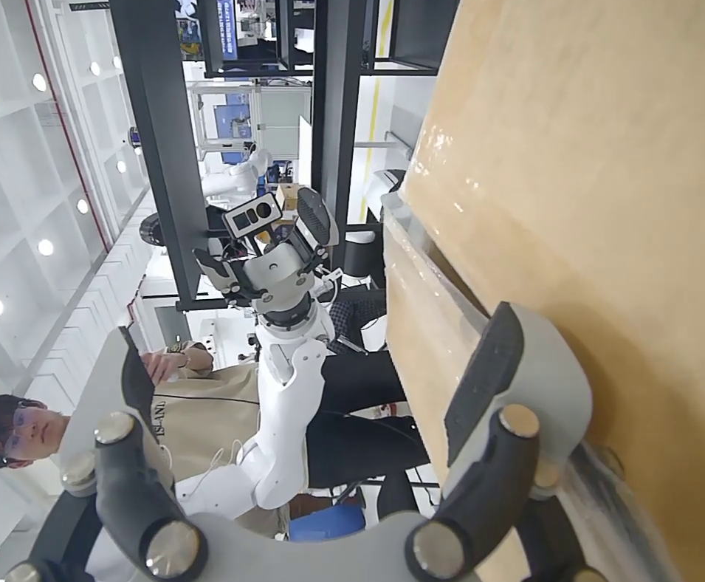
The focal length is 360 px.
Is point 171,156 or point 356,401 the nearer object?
point 171,156

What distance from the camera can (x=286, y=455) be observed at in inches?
21.26

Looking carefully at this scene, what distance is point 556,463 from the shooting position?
0.078m

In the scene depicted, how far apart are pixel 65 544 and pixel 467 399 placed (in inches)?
3.52

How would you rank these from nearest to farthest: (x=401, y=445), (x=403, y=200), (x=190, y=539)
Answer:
(x=190, y=539) < (x=403, y=200) < (x=401, y=445)

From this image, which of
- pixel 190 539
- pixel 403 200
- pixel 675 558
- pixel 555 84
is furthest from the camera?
pixel 403 200

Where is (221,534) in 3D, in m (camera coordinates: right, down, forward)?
(-0.022, 0.042, 0.058)

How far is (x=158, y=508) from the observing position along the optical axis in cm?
6.2

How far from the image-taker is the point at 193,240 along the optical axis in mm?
730

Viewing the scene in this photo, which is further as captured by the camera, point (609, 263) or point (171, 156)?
point (171, 156)

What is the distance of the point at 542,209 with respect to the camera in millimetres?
112

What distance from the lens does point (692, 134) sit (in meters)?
0.074

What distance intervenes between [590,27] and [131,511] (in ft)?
0.503

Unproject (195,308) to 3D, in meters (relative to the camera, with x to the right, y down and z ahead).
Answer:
(-0.333, 0.046, 0.722)

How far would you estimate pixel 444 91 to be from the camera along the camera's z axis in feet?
0.537

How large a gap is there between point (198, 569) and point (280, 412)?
0.479 metres

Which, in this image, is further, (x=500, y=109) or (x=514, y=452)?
(x=500, y=109)

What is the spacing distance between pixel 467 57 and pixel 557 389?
13.2 cm

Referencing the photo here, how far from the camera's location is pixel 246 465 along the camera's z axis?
22.01 inches

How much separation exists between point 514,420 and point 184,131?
31.48 inches

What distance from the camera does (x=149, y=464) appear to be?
70 mm

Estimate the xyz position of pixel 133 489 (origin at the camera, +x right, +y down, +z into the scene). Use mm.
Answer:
(-42, 38, 63)

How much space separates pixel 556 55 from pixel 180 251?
66.8 centimetres
